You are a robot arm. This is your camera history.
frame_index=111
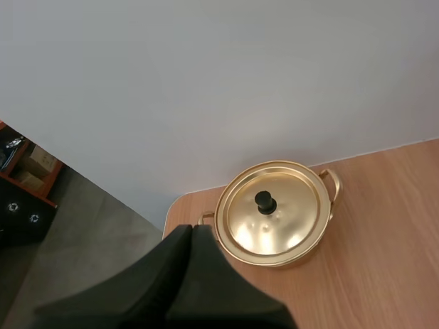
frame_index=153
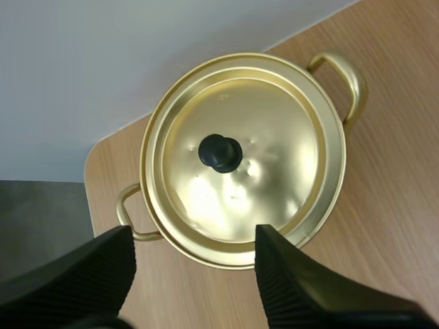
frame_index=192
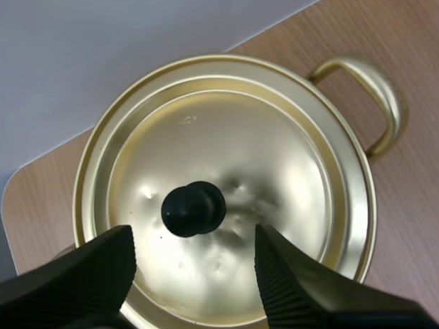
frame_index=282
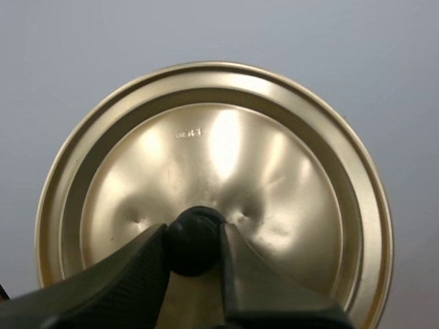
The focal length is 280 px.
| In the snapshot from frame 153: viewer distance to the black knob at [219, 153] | 19.5 cm |
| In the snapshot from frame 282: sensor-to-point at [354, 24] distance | 36.0 cm |
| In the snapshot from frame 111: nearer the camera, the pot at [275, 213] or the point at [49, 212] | the pot at [275, 213] |
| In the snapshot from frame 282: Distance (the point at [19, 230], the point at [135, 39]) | 34.7 cm |
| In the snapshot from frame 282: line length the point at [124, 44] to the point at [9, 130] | 20.2 cm |
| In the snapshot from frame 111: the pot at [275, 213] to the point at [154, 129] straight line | 22.7 cm |
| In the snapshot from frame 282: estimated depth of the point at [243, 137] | 15.8 cm |
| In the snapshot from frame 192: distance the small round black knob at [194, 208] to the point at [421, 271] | 17.0 cm |
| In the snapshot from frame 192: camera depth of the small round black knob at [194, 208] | 12.9 cm |
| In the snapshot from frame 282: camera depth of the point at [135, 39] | 38.2 cm |
